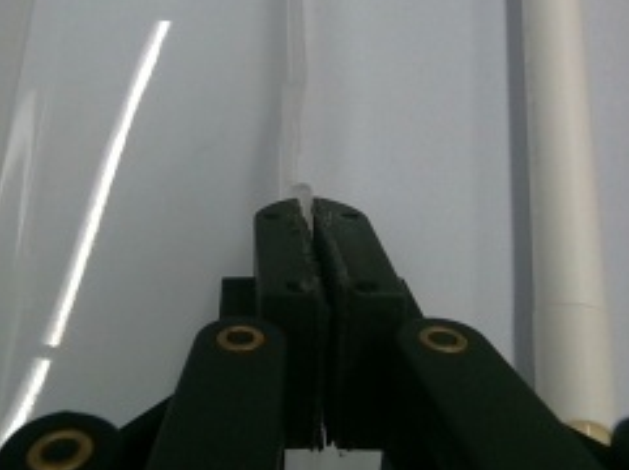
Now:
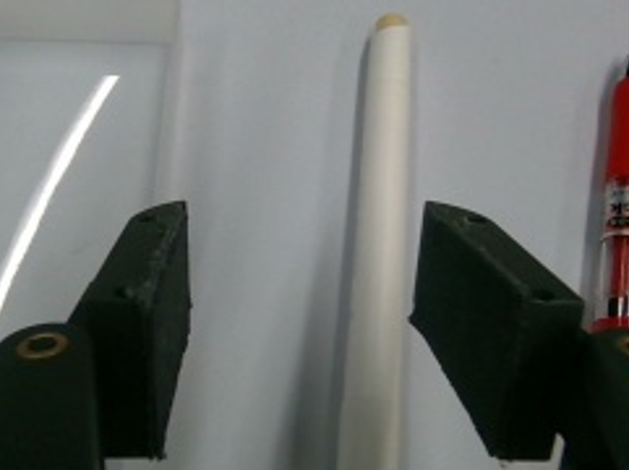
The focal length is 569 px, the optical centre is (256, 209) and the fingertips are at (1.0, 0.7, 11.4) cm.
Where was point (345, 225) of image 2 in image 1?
[509, 120]
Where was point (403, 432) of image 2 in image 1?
[602, 340]
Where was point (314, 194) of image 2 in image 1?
[468, 85]
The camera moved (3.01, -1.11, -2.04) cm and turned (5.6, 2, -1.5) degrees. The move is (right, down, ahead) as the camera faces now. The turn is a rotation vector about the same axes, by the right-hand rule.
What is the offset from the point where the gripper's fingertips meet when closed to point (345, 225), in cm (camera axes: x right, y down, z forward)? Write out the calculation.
Same point in image 1: (509, 120)
Lens distortion: small
Corrected for the turn = (509, 120) rotated by (-5.6, -2, 1.5) degrees = (485, 183)
Parallax in x = 485 - 345 = 140 px
Pixels from centre = 485 - 256 = 229 px
Depth = (focal length × move right - pixels from centre × move ahead) / parallax = (569 × 3.01 - 229 × (-2.04)) / 140 = (1712.69 - (-467.16)) / 140 = 2179.85 / 140 = 15.6 cm
Right of the camera = (x - centre x) × depth / focal length = (345 - 256) × 15.6 / 569 = 2.4 cm
Down from the camera = (y - centre y) × depth / focal length = (225 - 209) × 15.6 / 569 = 0.4 cm
From the fingertips = (right, down, depth) - fingertips = (2.4, 0.4, 15.6) - (1.0, 0.7, 11.4) = (1.4, -0.3, 4.2) cm
Between the fingers? no
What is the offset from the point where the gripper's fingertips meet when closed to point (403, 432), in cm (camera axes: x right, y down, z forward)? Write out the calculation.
Same point in image 1: (602, 340)
Lens distortion: small
Corrected for the turn = (602, 340) rotated by (-5.6, -2, 1.5) degrees = (580, 406)
Parallax in x = 580 - 403 = 177 px
Pixels from centre = 580 - 256 = 324 px
Depth = (focal length × move right - pixels from centre × move ahead) / parallax = (569 × 3.01 - 324 × (-2.04)) / 177 = (1712.69 - (-660.96)) / 177 = 2373.65 / 177 = 13.4 cm
Right of the camera = (x - centre x) × depth / focal length = (403 - 256) × 13.4 / 569 = 3.5 cm
Down from the camera = (y - centre y) × depth / focal length = (432 - 209) × 13.4 / 569 = 5.3 cm
From the fingertips = (right, down, depth) - fingertips = (3.5, 5.3, 13.4) - (1.0, 0.7, 11.4) = (2.5, 4.6, 2.0) cm
Between the fingers? no
